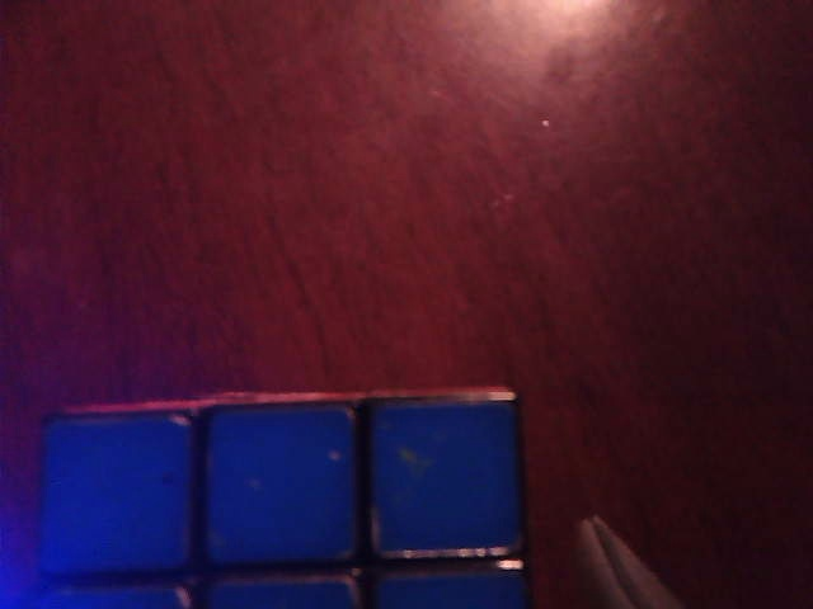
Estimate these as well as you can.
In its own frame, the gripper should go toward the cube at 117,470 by 2 cm to the left and 3 cm up.
